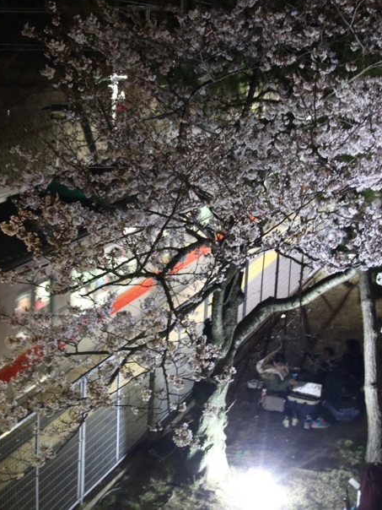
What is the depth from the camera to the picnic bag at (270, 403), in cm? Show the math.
Opposite edges: (259, 401), (284, 405)
True size across the view ≈ 34.9 cm
Size in pixels = √((284 - 259)² + (405 - 401)²) = 25 px
Focal length ≈ 670 px
Distance = focal length × true size / size in pixels = 670 × 34.9 / 25 = 935.3 cm
